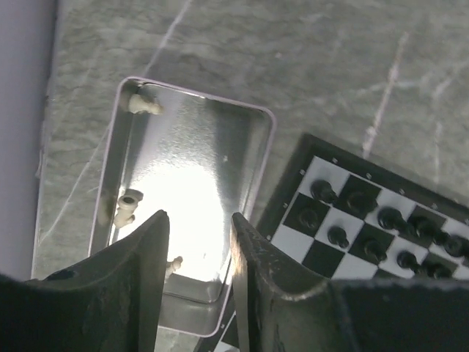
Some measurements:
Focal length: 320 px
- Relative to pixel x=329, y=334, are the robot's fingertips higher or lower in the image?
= higher
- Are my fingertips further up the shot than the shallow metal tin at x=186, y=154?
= no
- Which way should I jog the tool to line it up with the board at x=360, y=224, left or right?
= right
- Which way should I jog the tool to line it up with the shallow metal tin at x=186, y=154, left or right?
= left
